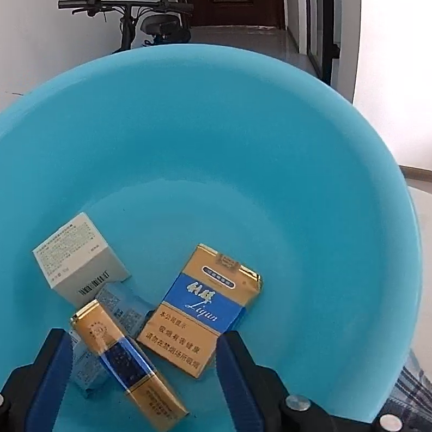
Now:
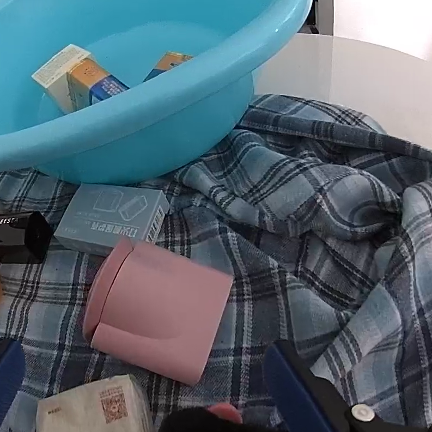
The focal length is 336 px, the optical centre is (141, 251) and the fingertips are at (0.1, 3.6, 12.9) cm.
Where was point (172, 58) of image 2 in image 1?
[205, 256]
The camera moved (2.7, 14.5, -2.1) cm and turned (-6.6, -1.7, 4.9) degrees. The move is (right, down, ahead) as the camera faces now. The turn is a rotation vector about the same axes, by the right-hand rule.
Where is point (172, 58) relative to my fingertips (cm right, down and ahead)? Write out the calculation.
In image 1: (205, 256)
Lens distortion: too large to triangulate
Estimated depth ≈ 26.4 cm
Right of the camera ≈ 2.8 cm
Down from the camera ≈ -17.3 cm
From the fingertips = (right, down, depth) - fingertips = (2.8, -17.3, 26.4) - (0.1, 3.6, 12.9) = (2.7, -20.9, 13.5) cm
Would closing now pinch that exact spot? no
